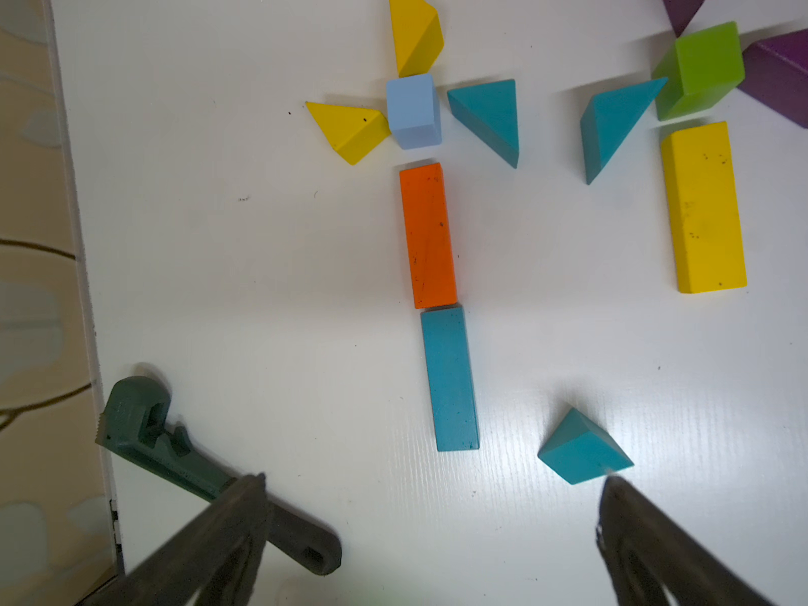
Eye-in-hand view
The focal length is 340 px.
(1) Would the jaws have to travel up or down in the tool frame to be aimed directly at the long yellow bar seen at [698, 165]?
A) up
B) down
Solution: A
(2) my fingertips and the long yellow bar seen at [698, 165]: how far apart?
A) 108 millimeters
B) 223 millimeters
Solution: B
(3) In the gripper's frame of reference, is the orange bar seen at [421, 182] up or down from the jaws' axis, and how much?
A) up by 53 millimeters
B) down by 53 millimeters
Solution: A
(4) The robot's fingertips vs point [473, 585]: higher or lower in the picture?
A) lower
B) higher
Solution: B
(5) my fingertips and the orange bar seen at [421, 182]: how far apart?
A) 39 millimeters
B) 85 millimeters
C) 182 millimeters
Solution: C
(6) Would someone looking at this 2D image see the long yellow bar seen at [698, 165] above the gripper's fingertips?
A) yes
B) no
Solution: A
